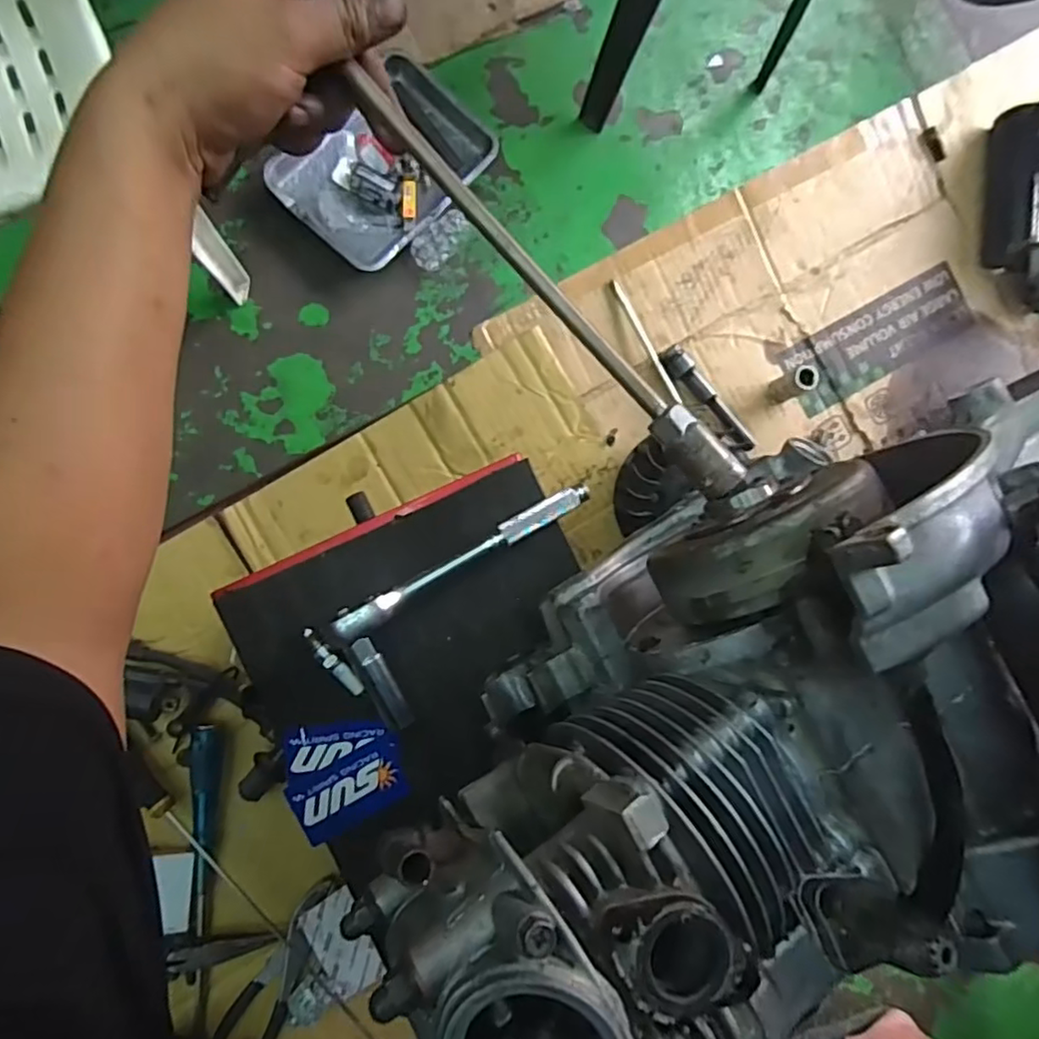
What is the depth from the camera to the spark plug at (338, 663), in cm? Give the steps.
Edge pixels: (303, 632), (364, 694)
Real span parallel to the image plane: about 5.4 cm
Span in the image = sqrt((364 - 303)^2 + (694 - 632)^2) = 87 px
Focal length: about 640 px
Depth = focal length * real span / span in the image = 640 * 5.4 / 87 = 39.7 cm
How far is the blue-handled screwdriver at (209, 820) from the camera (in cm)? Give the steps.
Edge pixels: (209, 723), (194, 940)
Real span parallel to the image plane: about 18.6 cm
Span in the image = sqrt((209 - 194)^2 + (940 - 723)^2) = 218 px
Depth = focal length * real span / span in the image = 640 * 18.6 / 218 = 54.6 cm
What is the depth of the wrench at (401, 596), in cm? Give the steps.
Edge pixels: (333, 637), (589, 492)
Real span parallel to the image plane: about 18.7 cm
Span in the image = sqrt((589 - 333)^2 + (637 - 492)^2) = 294 px
Depth = focal length * real span / span in the image = 640 * 18.7 / 294 = 40.7 cm
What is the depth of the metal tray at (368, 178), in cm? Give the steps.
Edge pixels: (309, 230), (451, 97)
Real span parallel to the image plane: about 37.4 cm
Span in the image = sqrt((451 - 309)^2 + (230 - 97)^2) = 195 px
Depth = focal length * real span / span in the image = 640 * 37.4 / 195 = 122.7 cm
